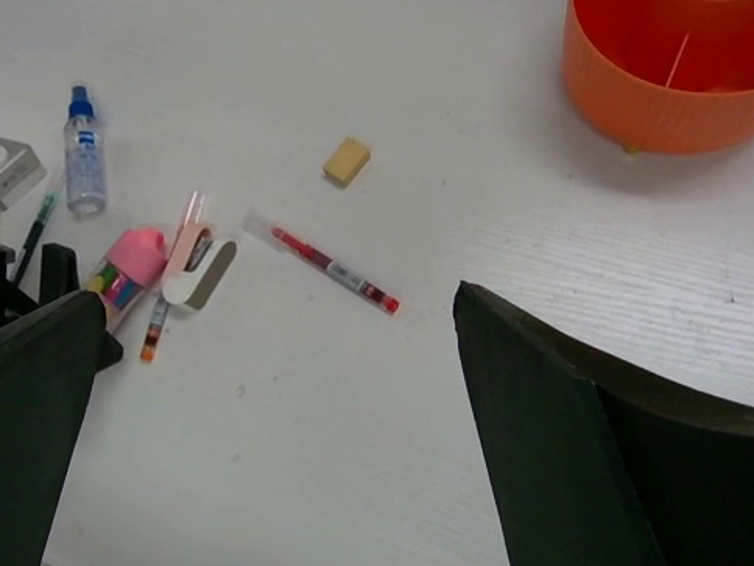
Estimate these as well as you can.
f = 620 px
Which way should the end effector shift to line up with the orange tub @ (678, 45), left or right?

My answer: right.

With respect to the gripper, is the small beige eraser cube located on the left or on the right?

I'd say right.

